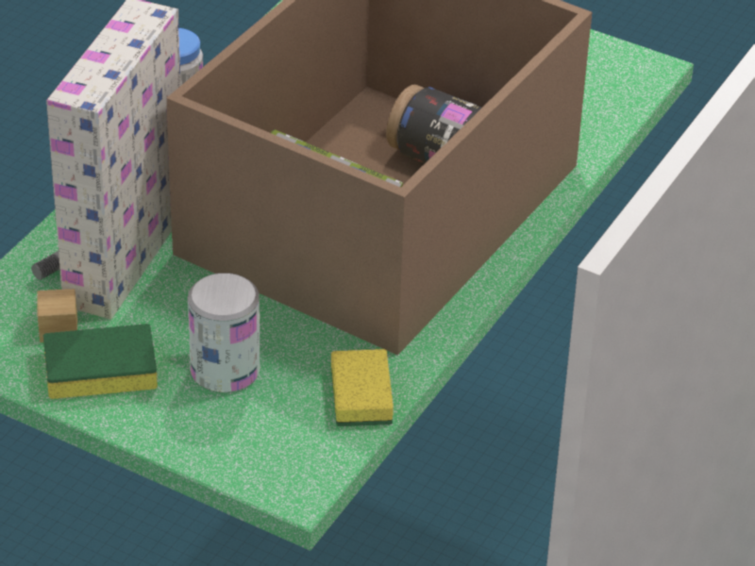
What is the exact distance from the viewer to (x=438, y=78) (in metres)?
2.905

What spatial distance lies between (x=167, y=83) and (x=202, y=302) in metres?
0.271

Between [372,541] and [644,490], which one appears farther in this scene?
[372,541]

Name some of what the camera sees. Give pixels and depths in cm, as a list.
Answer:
- sponge [100, 360]: 255.6 cm
- can [224, 332]: 250.5 cm

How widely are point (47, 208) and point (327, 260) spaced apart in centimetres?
171.3

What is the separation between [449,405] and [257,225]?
4.264 ft

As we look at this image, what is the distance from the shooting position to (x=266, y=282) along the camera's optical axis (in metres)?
2.671

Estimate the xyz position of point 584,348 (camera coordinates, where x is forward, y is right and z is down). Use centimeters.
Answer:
(206.0, 17.6, 5.6)

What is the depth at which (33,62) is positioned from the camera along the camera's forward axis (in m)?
4.547

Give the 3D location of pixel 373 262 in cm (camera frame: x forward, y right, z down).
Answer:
(255.6, -0.4, -2.1)

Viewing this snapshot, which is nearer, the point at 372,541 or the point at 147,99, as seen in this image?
the point at 147,99

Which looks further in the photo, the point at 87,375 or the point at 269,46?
the point at 269,46

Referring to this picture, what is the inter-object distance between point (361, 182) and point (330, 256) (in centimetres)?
12.3

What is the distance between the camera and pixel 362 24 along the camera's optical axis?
114.40 inches

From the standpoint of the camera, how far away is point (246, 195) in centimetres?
260.8

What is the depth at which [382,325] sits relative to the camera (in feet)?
8.544

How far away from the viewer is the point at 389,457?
3784 mm

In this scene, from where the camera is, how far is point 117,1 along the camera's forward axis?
4.706 metres
